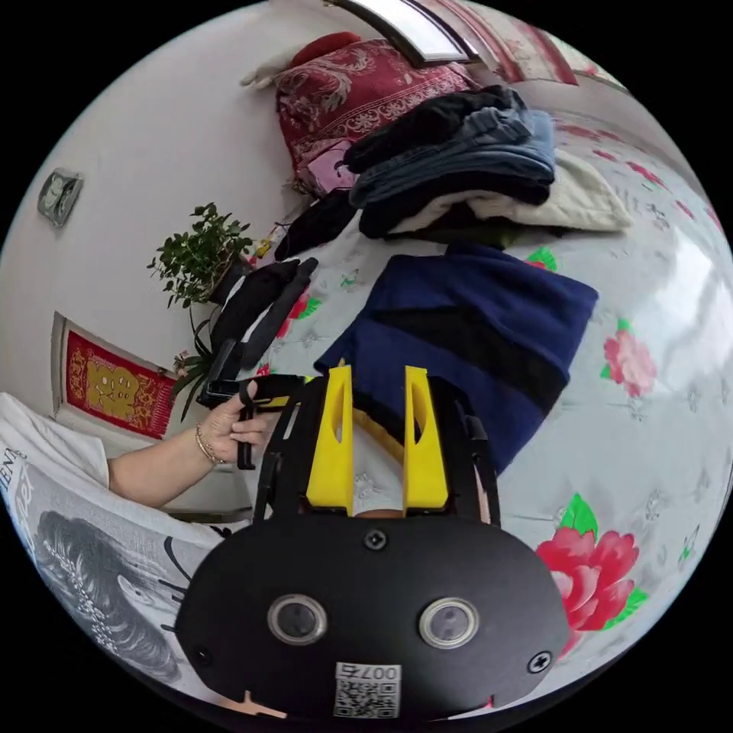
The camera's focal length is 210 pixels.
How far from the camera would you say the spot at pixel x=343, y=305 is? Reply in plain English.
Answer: Estimated at 16.9 inches.
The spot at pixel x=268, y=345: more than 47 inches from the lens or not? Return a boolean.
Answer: false
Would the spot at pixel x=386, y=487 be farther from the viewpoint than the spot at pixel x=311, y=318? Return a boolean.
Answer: false
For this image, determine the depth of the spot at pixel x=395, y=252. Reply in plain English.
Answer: 16.0 inches, roughly.
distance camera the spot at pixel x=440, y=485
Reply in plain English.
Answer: About 2.4 inches.
